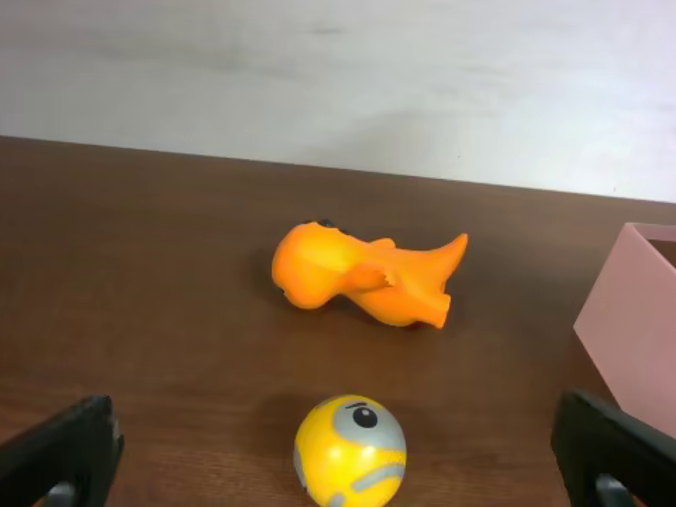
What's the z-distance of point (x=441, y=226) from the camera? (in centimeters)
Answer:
50.8 cm
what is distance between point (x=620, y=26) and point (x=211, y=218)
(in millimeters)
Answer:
506 mm
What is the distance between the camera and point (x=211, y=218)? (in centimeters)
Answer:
47.7 cm
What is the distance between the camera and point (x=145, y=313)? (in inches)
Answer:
13.8 in
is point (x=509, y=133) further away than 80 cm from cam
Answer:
No
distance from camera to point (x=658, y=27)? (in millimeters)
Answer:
513 mm
